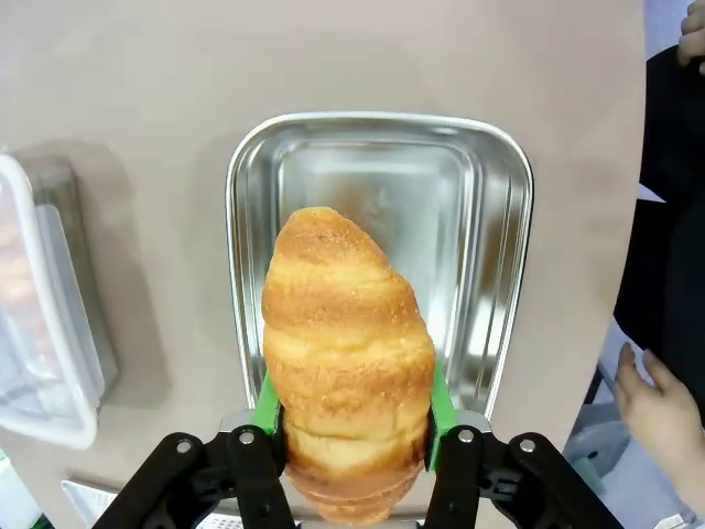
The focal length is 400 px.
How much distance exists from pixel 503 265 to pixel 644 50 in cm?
18.0

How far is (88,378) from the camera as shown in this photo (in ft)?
0.64

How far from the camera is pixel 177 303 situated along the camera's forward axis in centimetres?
23.3

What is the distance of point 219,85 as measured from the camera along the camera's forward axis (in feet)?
0.62

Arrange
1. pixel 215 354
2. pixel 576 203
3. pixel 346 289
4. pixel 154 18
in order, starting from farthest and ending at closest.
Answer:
pixel 215 354
pixel 576 203
pixel 154 18
pixel 346 289

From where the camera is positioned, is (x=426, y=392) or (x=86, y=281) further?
(x=86, y=281)

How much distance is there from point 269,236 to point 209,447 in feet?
0.41

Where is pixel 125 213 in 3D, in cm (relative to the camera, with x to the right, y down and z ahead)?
(-13.8, -3.6, 21.2)

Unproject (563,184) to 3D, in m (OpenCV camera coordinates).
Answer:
(0.124, -0.052, 0.208)

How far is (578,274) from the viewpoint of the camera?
0.750ft

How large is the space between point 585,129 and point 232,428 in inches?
9.16

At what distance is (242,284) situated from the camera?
17.1 centimetres

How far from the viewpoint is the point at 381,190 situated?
209 millimetres

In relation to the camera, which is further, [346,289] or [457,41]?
[457,41]

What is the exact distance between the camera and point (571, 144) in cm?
20.0

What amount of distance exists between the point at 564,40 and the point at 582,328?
18.7 centimetres

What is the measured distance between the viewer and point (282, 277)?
112 mm

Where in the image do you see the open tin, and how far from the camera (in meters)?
(496, 220), 0.190 meters

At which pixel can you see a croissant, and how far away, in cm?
(347, 353), 10.6 cm
